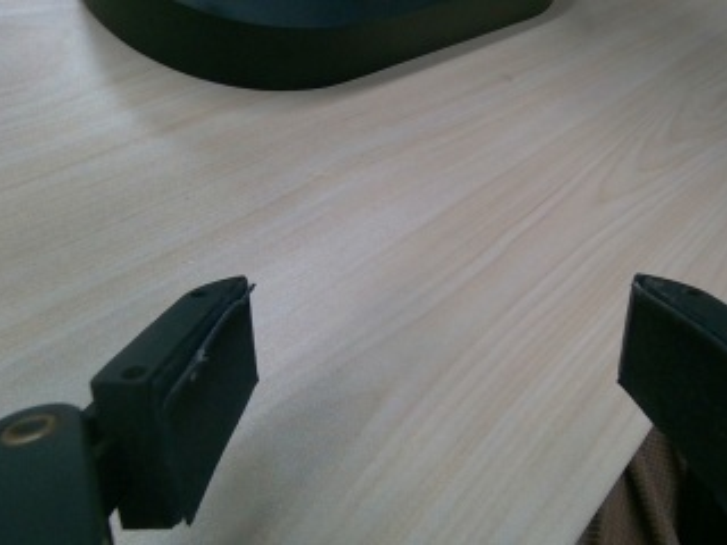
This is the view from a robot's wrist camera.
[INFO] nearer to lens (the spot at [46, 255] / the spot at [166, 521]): the spot at [166, 521]
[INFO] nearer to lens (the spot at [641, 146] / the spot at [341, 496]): the spot at [341, 496]
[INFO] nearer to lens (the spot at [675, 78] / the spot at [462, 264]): the spot at [462, 264]
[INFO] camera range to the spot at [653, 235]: 0.22 m
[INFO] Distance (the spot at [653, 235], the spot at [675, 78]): 0.14 m
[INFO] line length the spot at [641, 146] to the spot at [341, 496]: 0.23 m
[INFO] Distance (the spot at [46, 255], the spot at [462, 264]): 0.13 m
